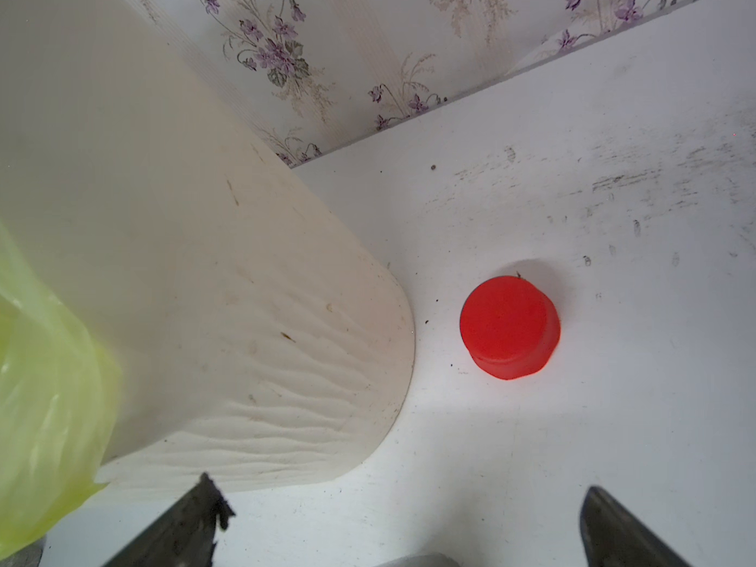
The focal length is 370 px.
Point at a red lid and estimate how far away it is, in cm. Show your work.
Pixel: (508, 317)
Edge pixels: (479, 366), (538, 289)
Size in pixels = √((538 - 479)² + (366 - 289)²) = 97 px
True size ≈ 6.7 cm
Distance = focal length × true size / size in pixels = 370 × 6.7 / 97 = 25.6 cm
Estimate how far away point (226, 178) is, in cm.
16.8
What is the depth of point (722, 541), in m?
0.193
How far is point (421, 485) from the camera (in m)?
0.286
